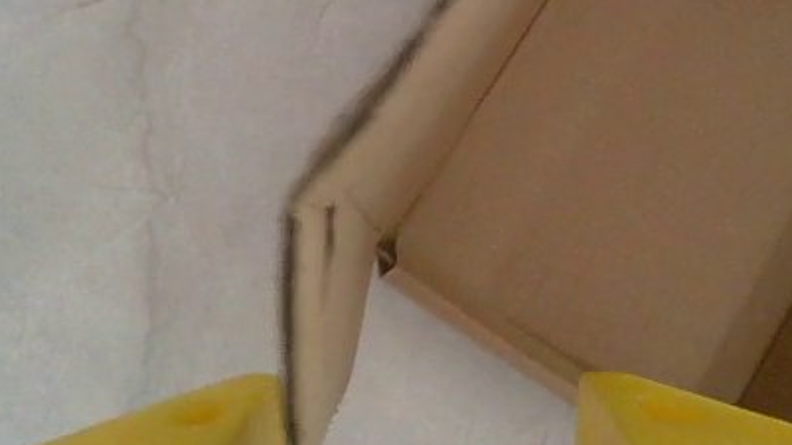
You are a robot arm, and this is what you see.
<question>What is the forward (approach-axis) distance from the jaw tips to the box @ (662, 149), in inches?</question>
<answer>~7.2 inches.</answer>
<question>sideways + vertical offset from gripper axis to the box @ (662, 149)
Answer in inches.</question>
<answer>3.4 inches right, 2.4 inches down.</answer>
